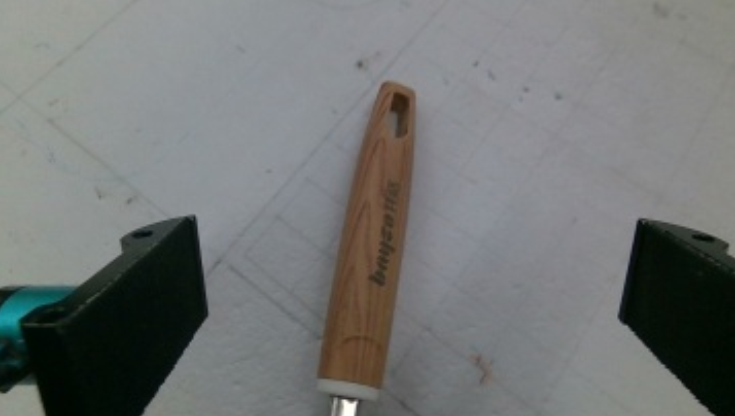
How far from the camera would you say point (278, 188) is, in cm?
About 18.2 cm from the camera.

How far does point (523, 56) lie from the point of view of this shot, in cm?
Approximately 20.5 cm.

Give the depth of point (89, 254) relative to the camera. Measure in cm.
I'd estimate 17.2 cm.

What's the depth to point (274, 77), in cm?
Approximately 20.2 cm.

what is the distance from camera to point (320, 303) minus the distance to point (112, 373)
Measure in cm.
Point (320, 303) sits 9.9 cm further back.

